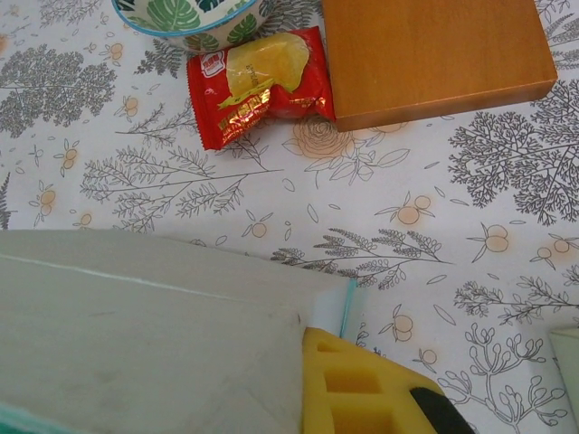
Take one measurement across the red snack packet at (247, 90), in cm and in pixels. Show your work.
Actual size ≈ 9.0 cm
Endpoints: (192, 105), (326, 71)
Apparent size = √((326 − 192)² + (105 − 71)²) = 138 px
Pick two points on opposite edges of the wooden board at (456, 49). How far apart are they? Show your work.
Actual size ≈ 11.9 cm
Endpoints: (329, 66), (544, 38)
Apparent size = √((544 − 329)² + (66 − 38)²) = 217 px
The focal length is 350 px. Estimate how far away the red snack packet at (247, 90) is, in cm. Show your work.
Distance = focal length × actual size / apparent size = 350 × 9.0 / 138 = 22.8 cm
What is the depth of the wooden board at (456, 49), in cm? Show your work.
Distance = focal length × actual size / apparent size = 350 × 11.9 / 217 = 19.2 cm
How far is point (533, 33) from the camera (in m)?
0.195
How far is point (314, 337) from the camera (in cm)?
8.7
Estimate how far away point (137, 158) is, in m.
0.257
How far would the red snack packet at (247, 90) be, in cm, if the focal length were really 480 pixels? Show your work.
Distance = focal length × actual size / apparent size = 480 × 9.0 / 138 = 31.3 cm
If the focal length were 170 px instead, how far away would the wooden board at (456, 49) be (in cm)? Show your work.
Distance = focal length × actual size / apparent size = 170 × 11.9 / 217 = 9.3 cm
